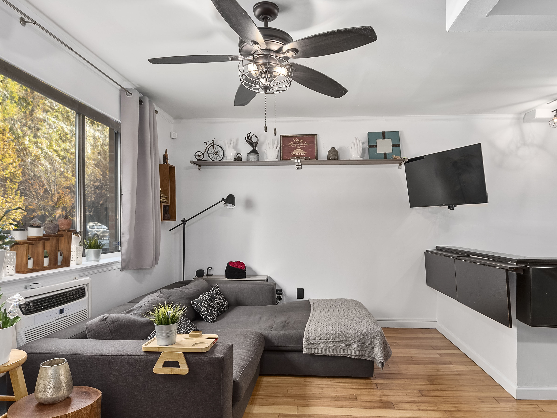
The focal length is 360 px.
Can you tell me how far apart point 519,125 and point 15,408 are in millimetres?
5047

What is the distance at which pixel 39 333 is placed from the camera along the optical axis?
2.08 meters

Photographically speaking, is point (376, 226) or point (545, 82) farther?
point (376, 226)

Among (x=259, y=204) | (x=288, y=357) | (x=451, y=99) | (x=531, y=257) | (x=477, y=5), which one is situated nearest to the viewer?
(x=477, y=5)

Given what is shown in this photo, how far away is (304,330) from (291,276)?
1457mm

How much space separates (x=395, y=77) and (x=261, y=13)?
152 cm

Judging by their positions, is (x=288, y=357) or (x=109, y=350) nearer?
(x=109, y=350)

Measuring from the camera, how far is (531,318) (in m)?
2.21

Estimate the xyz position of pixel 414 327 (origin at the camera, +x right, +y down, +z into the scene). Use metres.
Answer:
(1.63, 1.42, 4.09)

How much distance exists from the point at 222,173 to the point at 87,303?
7.46 ft

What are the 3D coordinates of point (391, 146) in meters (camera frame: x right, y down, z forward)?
(1.35, -0.72, 4.19)

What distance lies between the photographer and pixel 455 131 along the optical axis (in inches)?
165

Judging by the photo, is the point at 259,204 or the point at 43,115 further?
the point at 259,204

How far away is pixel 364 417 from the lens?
2158 mm

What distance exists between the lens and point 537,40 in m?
2.48

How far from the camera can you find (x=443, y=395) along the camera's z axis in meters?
2.42

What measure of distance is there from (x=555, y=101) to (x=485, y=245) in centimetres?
170

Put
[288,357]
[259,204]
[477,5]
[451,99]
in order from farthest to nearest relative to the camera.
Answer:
[259,204], [451,99], [288,357], [477,5]

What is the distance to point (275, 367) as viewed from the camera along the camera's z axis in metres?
2.82

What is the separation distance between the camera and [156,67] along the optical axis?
10.2 feet

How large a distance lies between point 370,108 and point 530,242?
97.2 inches

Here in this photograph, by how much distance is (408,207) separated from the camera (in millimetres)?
4186

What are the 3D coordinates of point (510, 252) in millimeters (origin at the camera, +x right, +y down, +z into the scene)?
(2748, 517, 4018)
